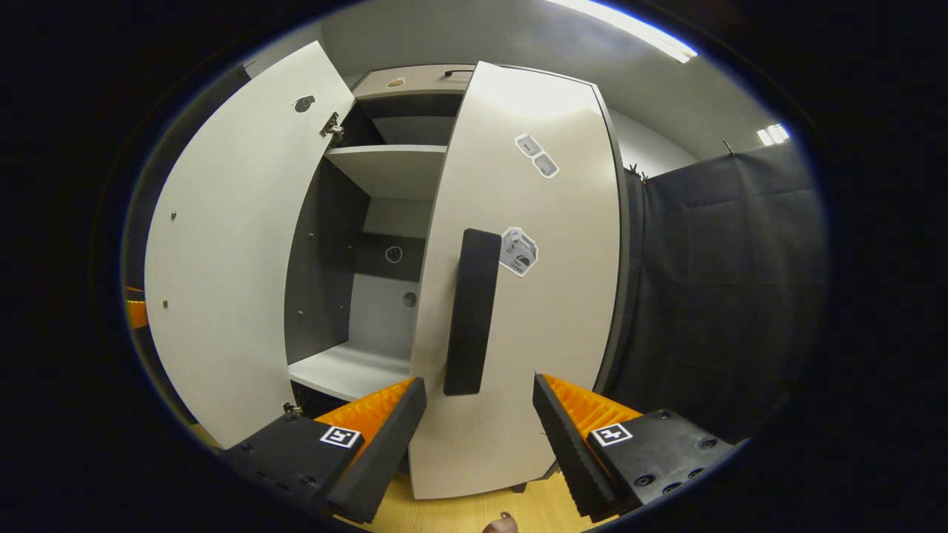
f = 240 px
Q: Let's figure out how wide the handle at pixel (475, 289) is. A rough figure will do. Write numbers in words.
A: twenty-eight millimetres
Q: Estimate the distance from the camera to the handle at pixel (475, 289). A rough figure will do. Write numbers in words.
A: one hundred sixty-six millimetres
